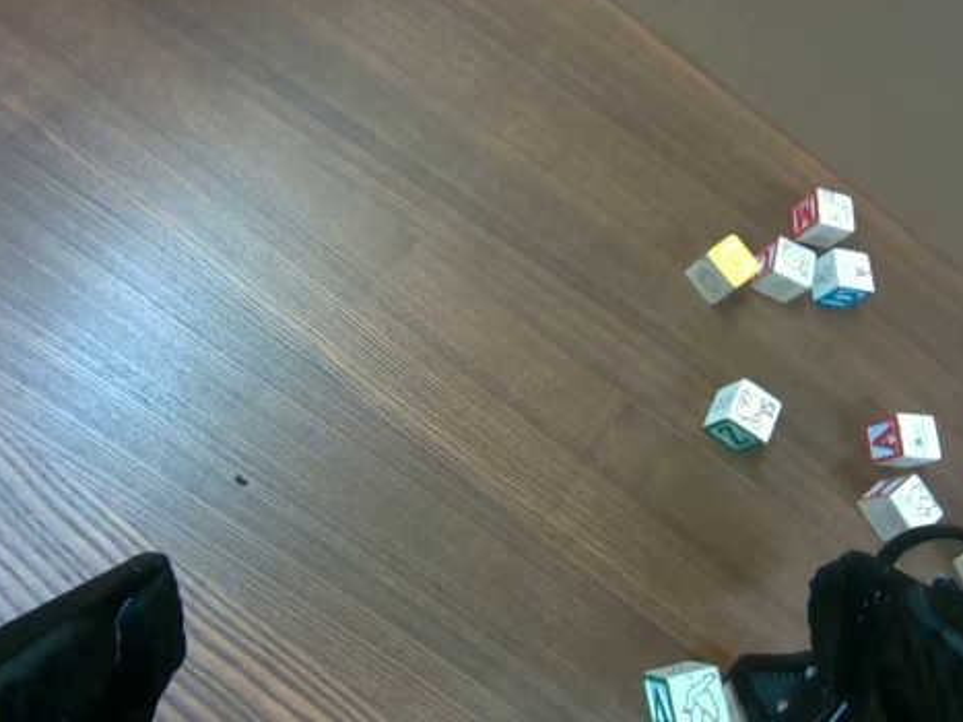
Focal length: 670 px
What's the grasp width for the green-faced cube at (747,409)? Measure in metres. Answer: ~0.039 meters
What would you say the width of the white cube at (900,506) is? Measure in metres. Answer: ~0.040 meters
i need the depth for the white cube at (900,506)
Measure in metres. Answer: ~0.412 meters
